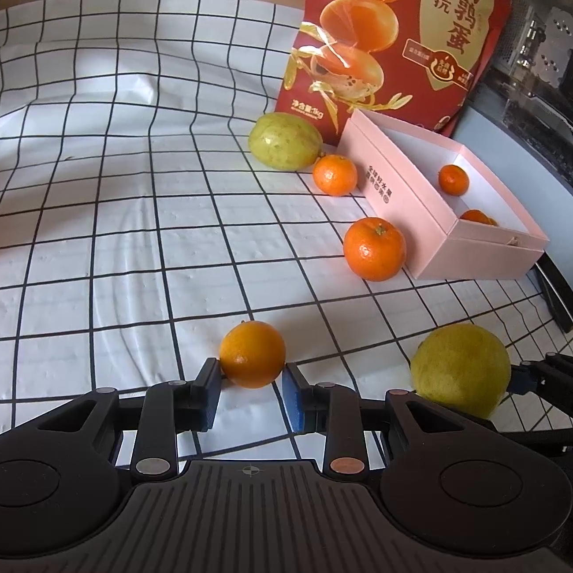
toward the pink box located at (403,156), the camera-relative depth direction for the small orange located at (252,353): farther
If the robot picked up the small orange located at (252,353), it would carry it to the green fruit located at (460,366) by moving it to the right in the frame.
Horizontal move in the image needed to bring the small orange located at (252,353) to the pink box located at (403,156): right.
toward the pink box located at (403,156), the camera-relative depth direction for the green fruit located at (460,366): farther
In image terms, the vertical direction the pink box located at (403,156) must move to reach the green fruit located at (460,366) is down.
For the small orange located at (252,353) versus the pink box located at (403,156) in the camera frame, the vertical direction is down.
